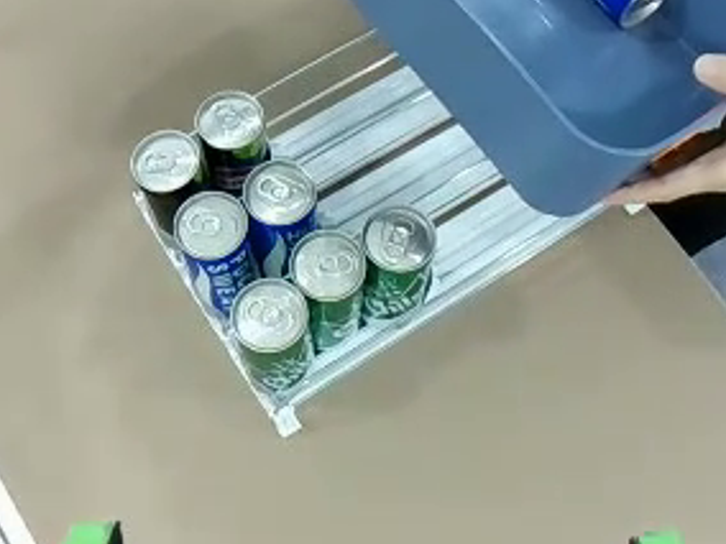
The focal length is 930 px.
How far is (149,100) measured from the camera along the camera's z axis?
2.715 ft

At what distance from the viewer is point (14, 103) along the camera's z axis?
32.57 inches

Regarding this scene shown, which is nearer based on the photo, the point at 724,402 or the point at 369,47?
the point at 724,402

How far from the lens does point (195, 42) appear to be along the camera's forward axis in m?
0.852

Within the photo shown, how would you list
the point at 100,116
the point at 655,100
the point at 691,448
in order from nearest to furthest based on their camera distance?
1. the point at 655,100
2. the point at 691,448
3. the point at 100,116

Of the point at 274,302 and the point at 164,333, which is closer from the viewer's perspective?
the point at 274,302

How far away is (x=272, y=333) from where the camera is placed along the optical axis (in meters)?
0.603

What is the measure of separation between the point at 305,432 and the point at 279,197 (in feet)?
0.647

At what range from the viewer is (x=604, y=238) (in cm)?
78.3

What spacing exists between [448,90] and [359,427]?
29.3 centimetres

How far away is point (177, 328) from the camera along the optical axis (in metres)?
0.750

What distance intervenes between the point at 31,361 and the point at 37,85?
0.901ft

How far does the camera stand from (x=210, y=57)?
2.776 ft

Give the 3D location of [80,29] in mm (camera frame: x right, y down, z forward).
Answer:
(-278, -240, 858)

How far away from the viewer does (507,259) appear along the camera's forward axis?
771 millimetres

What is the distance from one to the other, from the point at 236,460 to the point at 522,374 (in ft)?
0.789

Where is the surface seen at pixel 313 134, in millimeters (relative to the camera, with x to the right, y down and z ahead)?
(-44, -123, 813)

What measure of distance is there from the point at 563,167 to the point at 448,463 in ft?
0.990

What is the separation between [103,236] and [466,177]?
1.053 ft

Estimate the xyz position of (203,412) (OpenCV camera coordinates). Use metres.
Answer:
(-0.128, 0.112, 0.724)

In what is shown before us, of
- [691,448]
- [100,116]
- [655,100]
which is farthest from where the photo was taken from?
[100,116]

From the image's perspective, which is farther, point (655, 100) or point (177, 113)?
point (177, 113)

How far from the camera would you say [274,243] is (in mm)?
668
